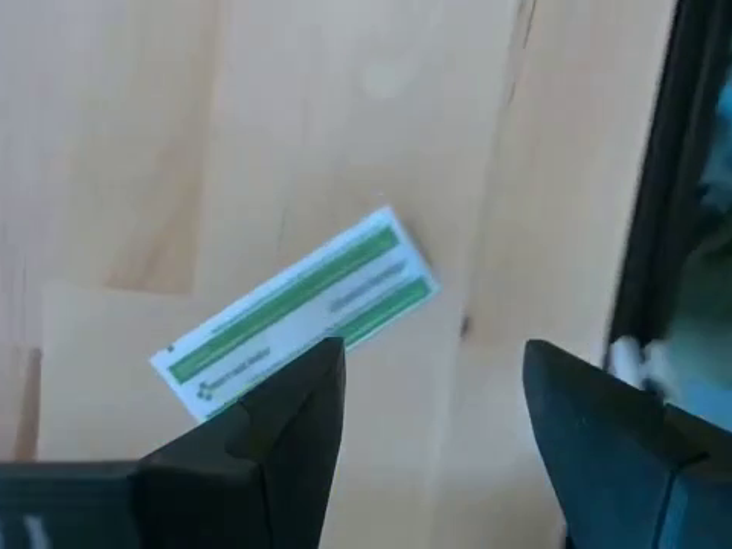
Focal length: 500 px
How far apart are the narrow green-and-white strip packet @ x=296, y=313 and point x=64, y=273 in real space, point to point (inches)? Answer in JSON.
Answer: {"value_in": 2.8}
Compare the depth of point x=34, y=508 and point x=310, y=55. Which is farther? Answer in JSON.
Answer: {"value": "point x=310, y=55"}
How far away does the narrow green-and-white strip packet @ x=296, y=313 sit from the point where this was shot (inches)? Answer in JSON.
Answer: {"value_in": 6.3}
